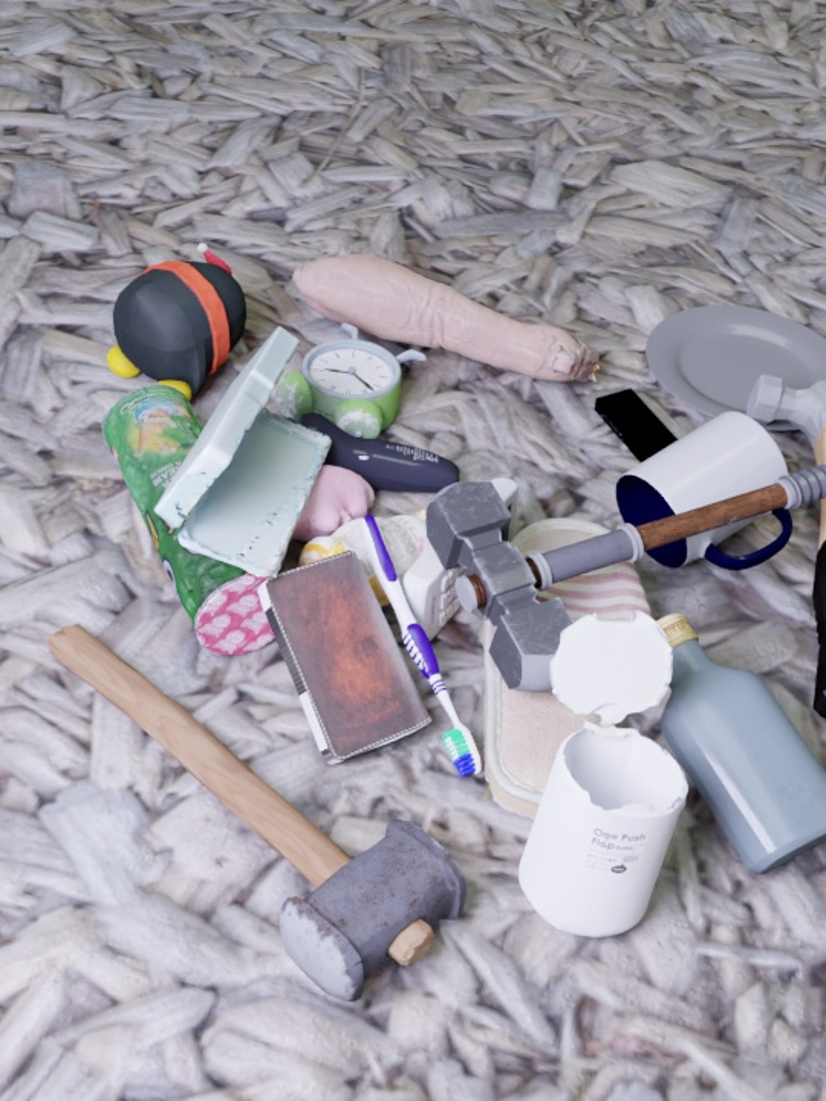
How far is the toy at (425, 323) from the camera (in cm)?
119.1
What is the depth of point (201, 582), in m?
0.947
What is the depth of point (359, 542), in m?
0.939
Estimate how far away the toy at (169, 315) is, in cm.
112.8
